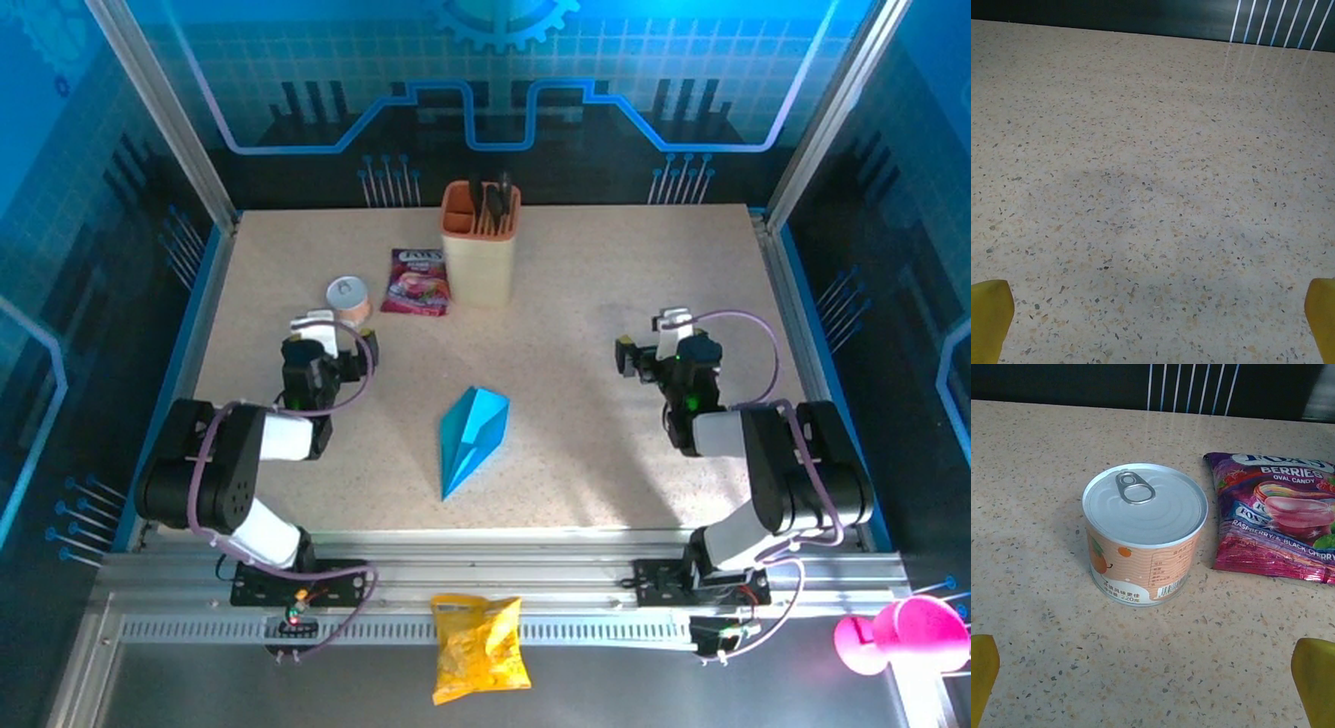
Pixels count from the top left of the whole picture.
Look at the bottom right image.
**How deep is the pull-tab tin seen at (1145, 532) relative to the fingertips, in the gripper's pointing direction?**
Estimated 81 mm.

**In order to align with the berry candy packet seen at (1298, 520), should the arm translate left or right?**
right

**Please state the horizontal and vertical adjustment that aligns the gripper's axis with the pull-tab tin seen at (1145, 532).**
Roughly 1 mm to the right and 5 mm up.

**Estimate how much forward motion is left before the fingertips come level with the berry candy packet seen at (1298, 520).**
Around 152 mm forward.

